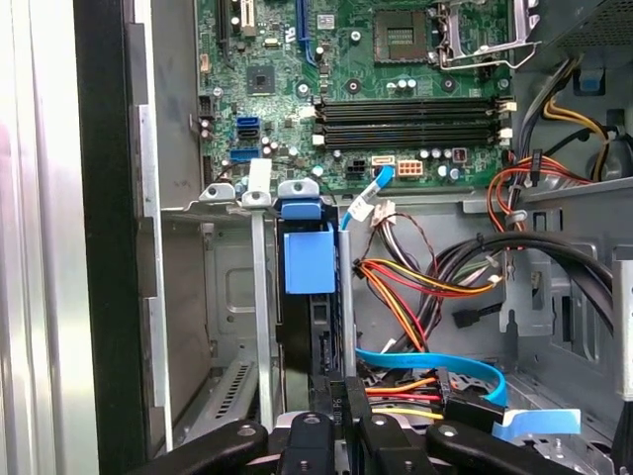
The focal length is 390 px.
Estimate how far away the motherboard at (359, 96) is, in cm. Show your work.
Physical size ≈ 23.8 cm
Endpoints: (200, 96), (507, 96)
Size in pixels = 507 - 200 = 307 px
Distance from the camera = focal length · physical size / size in pixels = 390 · 23.8 / 307 = 30.2 cm
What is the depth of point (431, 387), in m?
0.169
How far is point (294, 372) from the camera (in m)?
0.171
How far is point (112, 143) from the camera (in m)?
0.148
